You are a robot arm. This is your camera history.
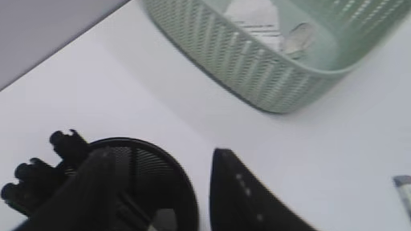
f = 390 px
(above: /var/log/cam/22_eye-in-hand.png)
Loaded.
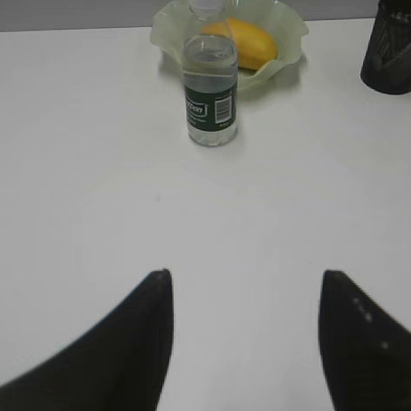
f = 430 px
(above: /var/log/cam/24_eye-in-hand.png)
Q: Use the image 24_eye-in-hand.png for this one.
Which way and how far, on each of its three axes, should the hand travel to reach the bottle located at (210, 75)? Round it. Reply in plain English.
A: Approximately 3 centimetres left, 2 centimetres up and 35 centimetres forward.
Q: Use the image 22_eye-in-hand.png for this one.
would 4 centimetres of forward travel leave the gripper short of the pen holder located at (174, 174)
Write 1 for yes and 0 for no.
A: 1
